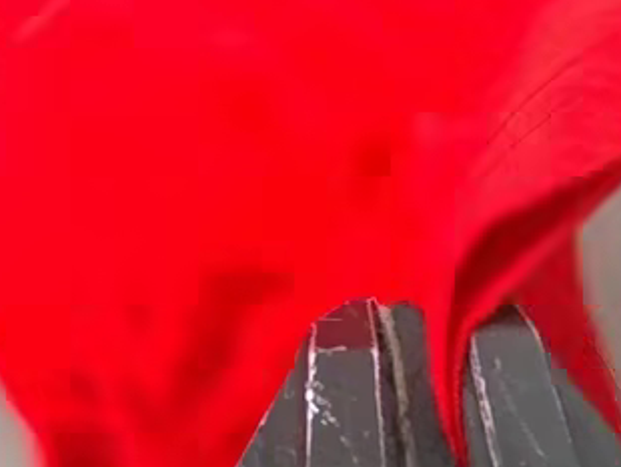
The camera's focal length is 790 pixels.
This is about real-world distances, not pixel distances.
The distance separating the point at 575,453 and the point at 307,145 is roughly 0.14 metres.
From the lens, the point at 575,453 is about 0.06 metres away.
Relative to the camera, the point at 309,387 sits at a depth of 0.07 metres.
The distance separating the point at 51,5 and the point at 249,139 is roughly 0.06 metres.
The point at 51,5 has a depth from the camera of 0.20 metres.
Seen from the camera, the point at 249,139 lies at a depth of 0.19 metres.
